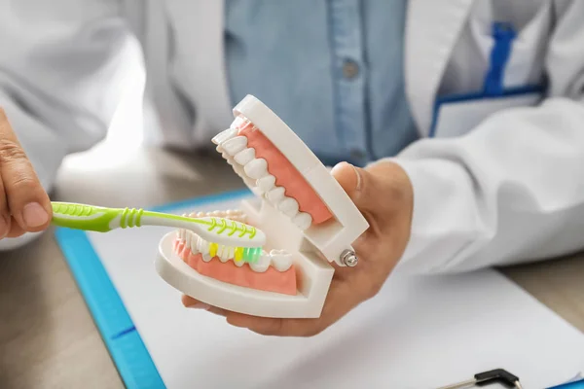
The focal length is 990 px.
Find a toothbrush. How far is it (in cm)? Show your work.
Position in the image: (141, 217)
Edges: (54, 209), (264, 240)
Size in the image = sqrt((264 - 54)^2 + (240 - 209)^2) = 212 px
True size ≈ 12.0 cm
Distance = focal length * true size / size in the image = 990 * 12.0 / 212 = 56.0 cm
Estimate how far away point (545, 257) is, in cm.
76.2
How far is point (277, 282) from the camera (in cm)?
59.3
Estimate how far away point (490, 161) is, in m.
0.729
